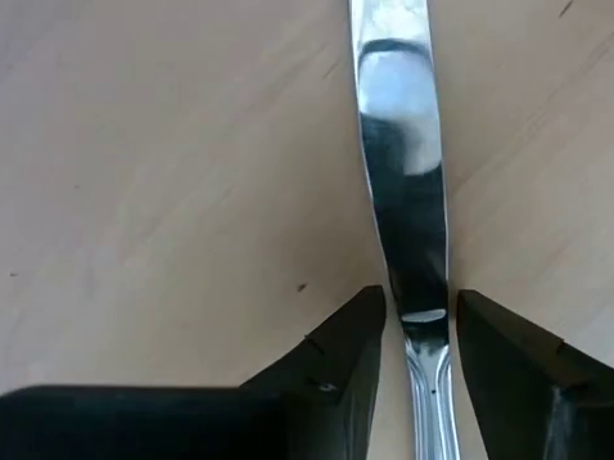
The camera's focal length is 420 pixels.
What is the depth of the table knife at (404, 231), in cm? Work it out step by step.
True span ≈ 1.5 cm
Endpoints: (379, 234), (446, 227)
Span in the image = sqrt((446 - 379)^2 + (234 - 227)^2) = 67 px
Distance = focal length * true span / span in the image = 420 * 1.5 / 67 = 9.4 cm
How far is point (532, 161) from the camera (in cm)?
9.7
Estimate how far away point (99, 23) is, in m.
0.087
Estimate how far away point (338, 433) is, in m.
0.060
